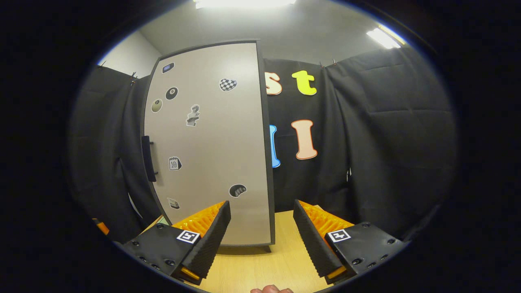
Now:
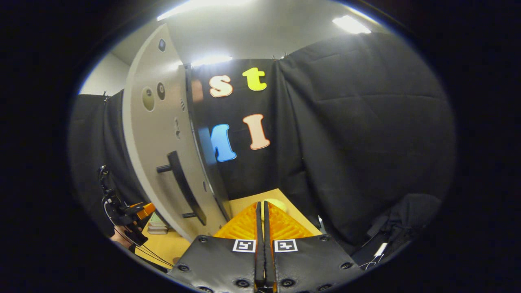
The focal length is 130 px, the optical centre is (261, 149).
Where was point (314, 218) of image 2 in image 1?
hidden
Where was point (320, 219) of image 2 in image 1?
hidden
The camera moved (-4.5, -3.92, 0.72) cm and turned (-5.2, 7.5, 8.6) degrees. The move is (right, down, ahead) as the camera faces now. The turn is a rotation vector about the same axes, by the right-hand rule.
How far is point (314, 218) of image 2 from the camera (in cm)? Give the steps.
Match in image 1: hidden, so can't triangulate
Depth ≈ 105.1 cm
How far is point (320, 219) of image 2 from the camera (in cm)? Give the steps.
Match in image 1: hidden, so can't triangulate
Depth ≈ 98.5 cm
